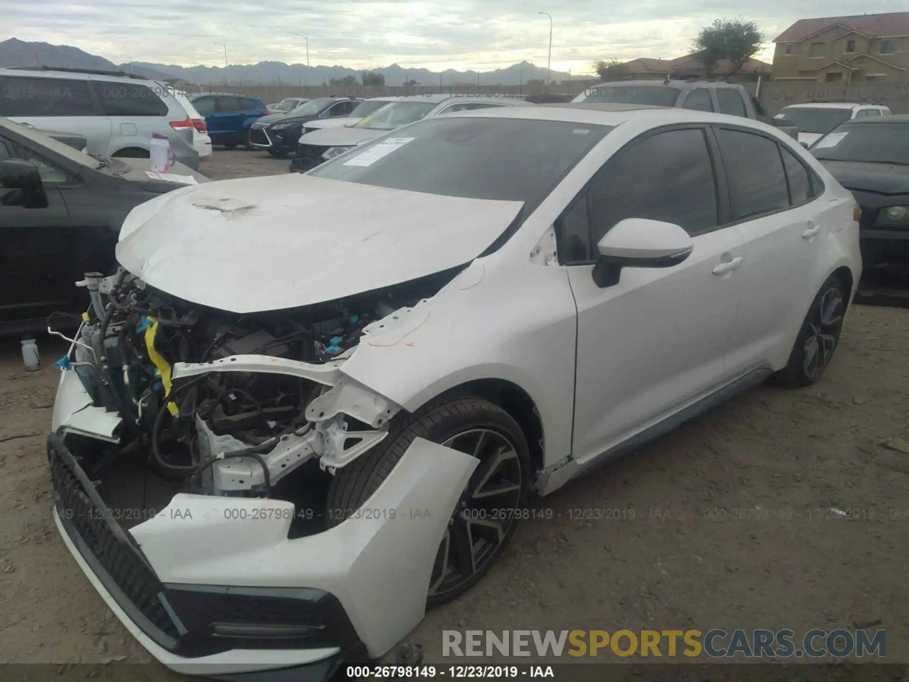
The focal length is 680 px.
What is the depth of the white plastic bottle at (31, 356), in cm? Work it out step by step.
Opposite edges: (28, 338), (34, 371)
Physical span ≈ 20.2 cm
Apparent span = √((34 − 28)² + (371 − 338)²) = 34 px
Distance from the camera = focal length × physical span / apparent span = 680 × 20.2 / 34 = 404.0 cm
